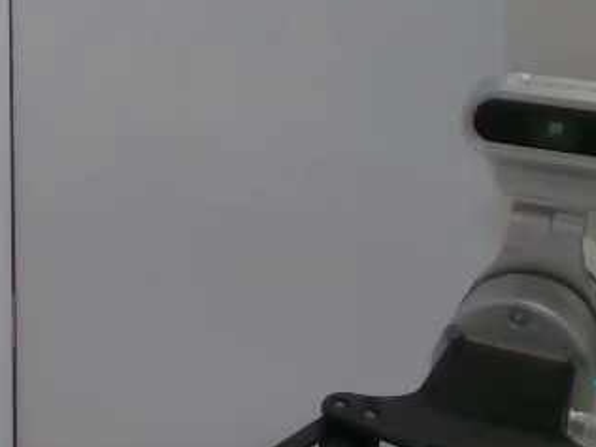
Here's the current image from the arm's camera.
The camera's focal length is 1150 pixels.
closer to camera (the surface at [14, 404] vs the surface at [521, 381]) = surface at [521, 381]
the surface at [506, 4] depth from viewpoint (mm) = 855
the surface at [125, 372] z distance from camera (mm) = 910
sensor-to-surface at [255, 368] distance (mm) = 897
